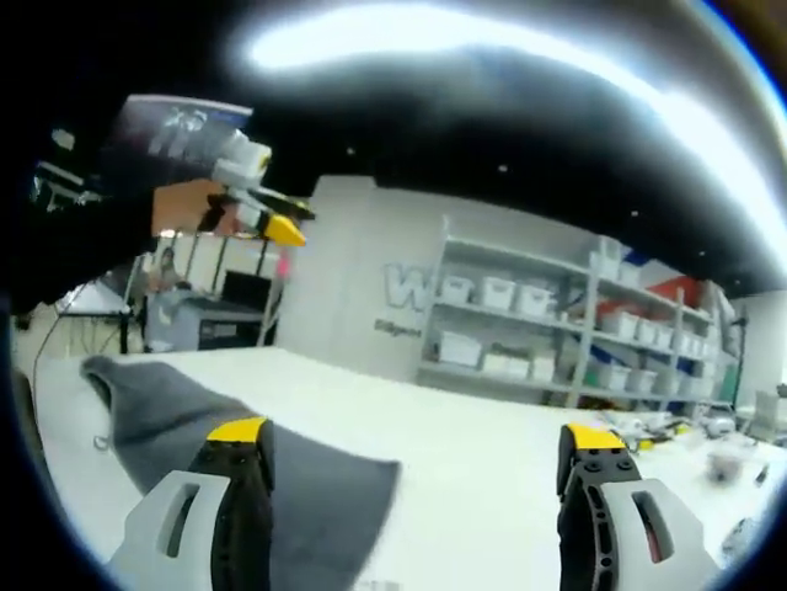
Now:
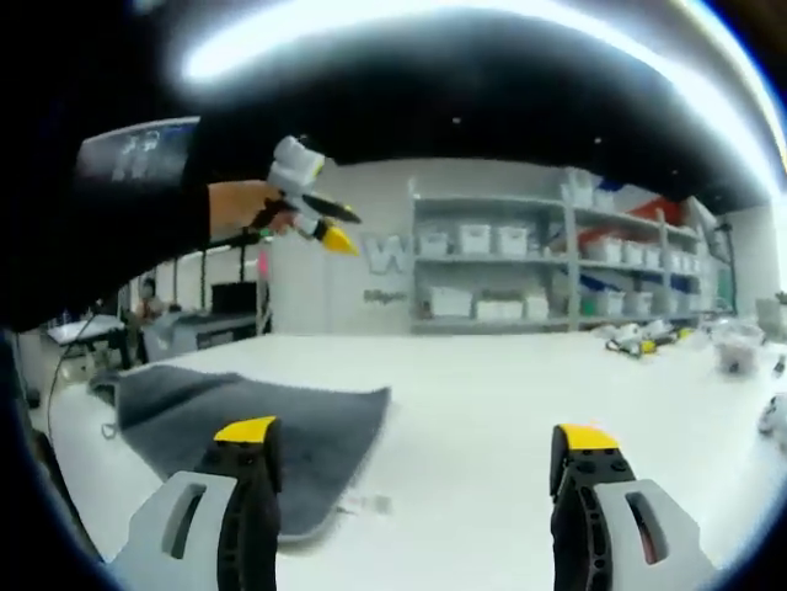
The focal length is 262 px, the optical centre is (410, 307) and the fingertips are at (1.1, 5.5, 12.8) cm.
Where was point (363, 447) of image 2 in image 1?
[373, 530]
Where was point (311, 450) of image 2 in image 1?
[322, 523]
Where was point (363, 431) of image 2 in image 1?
[373, 509]
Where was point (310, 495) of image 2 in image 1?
[323, 573]
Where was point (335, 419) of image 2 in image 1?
[343, 488]
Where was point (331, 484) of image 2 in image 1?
[343, 565]
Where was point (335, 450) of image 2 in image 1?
[345, 528]
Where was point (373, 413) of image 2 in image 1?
[382, 487]
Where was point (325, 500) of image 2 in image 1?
[338, 581]
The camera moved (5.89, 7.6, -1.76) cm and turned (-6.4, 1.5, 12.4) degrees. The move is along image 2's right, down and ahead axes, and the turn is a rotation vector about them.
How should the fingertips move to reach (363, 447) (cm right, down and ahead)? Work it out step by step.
Match in image 1: (373, 530)
Lens distortion: too large to triangulate
Depth by eye ≈ 26.6 cm
Right of the camera ≈ -5.4 cm
Down from the camera ≈ 16.0 cm
From the fingertips = (right, down, depth) - fingertips = (-5.4, 16.0, 26.6) - (1.1, 5.5, 12.8) = (-6.5, 10.5, 13.8) cm
Between the fingers? no
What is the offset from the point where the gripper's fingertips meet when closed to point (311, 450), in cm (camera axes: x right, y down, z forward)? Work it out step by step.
Match in image 1: (322, 523)
Lens distortion: too large to triangulate
Depth by eye ≈ 25.2 cm
Right of the camera ≈ -11.2 cm
Down from the camera ≈ 16.3 cm
From the fingertips = (right, down, depth) - fingertips = (-11.2, 16.3, 25.2) - (1.1, 5.5, 12.8) = (-12.3, 10.8, 12.4) cm
Between the fingers? no
